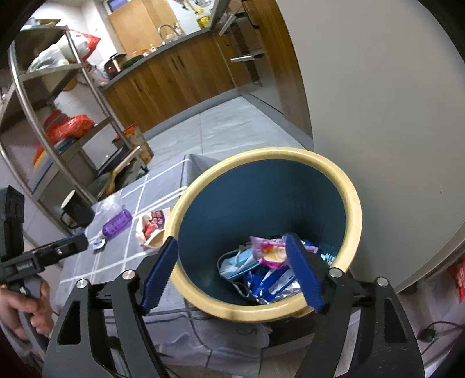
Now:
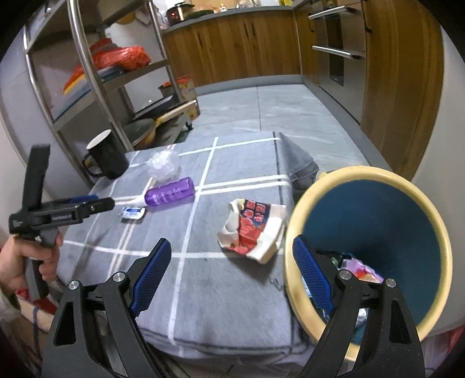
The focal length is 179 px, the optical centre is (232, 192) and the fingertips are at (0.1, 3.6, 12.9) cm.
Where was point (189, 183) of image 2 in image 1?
[125, 213]
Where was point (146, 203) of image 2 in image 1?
[104, 235]
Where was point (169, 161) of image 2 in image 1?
[115, 202]
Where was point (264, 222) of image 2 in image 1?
[163, 223]
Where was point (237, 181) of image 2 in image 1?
[155, 202]
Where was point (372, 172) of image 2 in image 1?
[247, 155]
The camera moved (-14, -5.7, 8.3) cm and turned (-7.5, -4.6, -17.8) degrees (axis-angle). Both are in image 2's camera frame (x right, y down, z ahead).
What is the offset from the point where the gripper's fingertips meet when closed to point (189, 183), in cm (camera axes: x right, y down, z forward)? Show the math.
Same point in image 1: (125, 213)
Lens distortion: too large to triangulate
Depth ≈ 28.4 cm
Right of the camera ≈ -7.1 cm
Down from the camera ≈ -1.5 cm
From the fingertips = (right, down, depth) - fingertips = (-7.1, -1.5, 28.4) - (0.1, 3.6, 12.9) = (-7.2, -5.1, 15.5) cm
Between the fingers? no
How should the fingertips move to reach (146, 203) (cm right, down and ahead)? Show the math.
Same point in image 1: (104, 235)
Lens distortion: noticeable, but triangulation still works here
Without the rotation = (104, 235) rotated by (7.5, 4.6, 17.8) degrees = (122, 173)
Disparity in y = 173 - 203 = -30 px
Pixels from centre = 173 - 192 = -19 px
Depth = (focal length * move down - pixels from centre * move ahead) / disparity = (179 * (-5.7) - (-19) * 8.3) / (-30) = (-1020.3 - (-157.7)) / (-30) = -862.6 / (-30) = 28.8 cm
Right of the camera ≈ -15.3 cm
Down from the camera ≈ 2.0 cm
From the fingertips = (right, down, depth) - fingertips = (-15.3, 2.0, 28.8) - (0.1, 3.6, 12.9) = (-15.4, -1.6, 15.9) cm
Between the fingers? no
